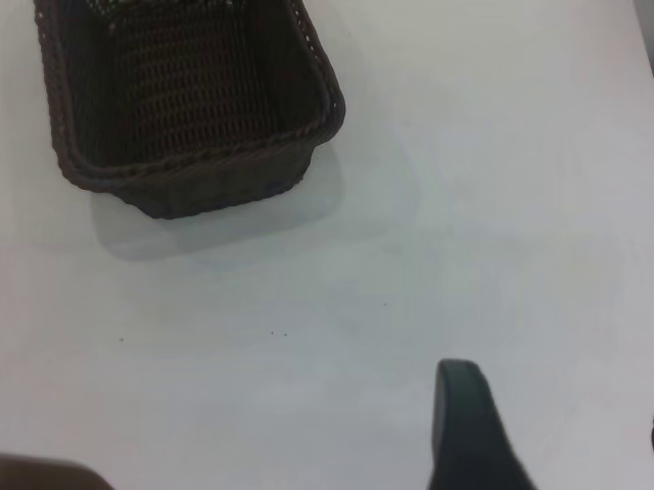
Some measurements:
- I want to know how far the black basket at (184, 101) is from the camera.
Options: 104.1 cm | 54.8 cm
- 54.8 cm
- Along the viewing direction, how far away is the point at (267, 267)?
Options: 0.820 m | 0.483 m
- 0.483 m
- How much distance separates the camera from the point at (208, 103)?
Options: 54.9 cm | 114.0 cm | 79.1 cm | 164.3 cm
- 54.9 cm
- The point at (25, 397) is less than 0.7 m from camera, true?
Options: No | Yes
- Yes
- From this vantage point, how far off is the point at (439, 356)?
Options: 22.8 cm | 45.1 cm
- 45.1 cm
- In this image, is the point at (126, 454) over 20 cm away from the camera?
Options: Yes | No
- Yes
